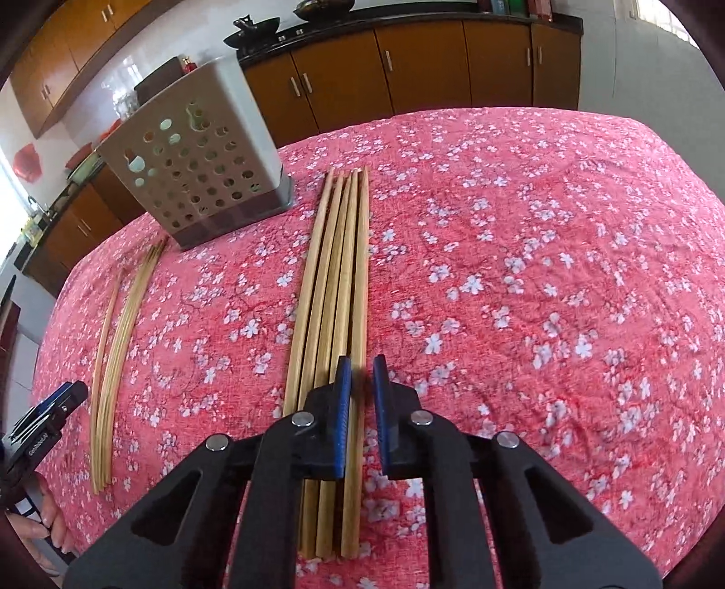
Q: How do the grey perforated rectangular utensil holder at (200, 168) and the spot at pixel (497, 95) compare, which is closer to the camera?
A: the grey perforated rectangular utensil holder at (200, 168)
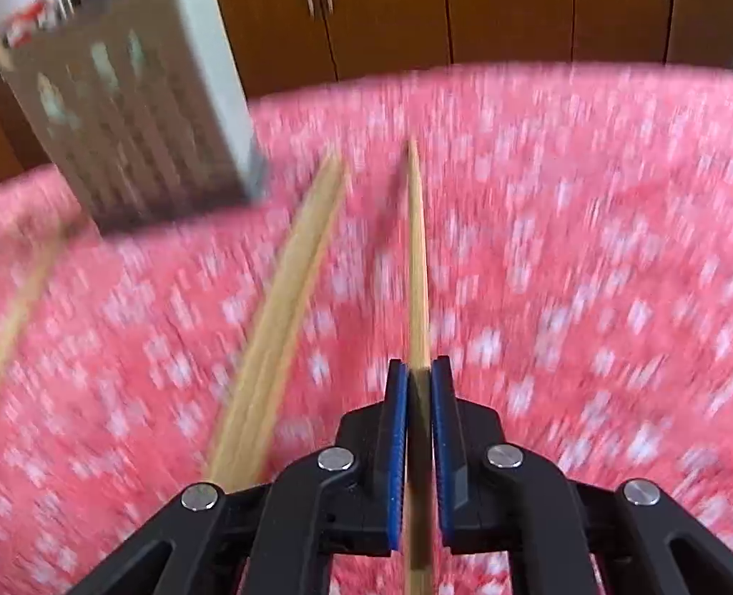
Q: How do the spot at pixel (171, 11) and the perforated holder at (135, 119) compare, which is closer to the camera?
A: the spot at pixel (171, 11)
